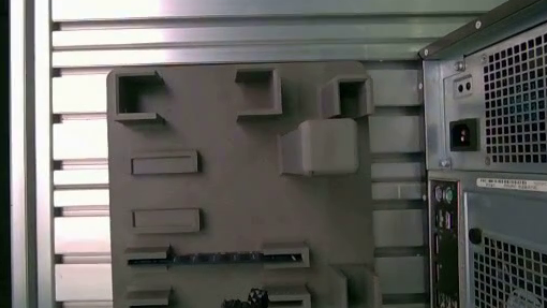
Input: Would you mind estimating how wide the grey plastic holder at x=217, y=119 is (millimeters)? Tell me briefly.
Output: 217 mm, roughly.
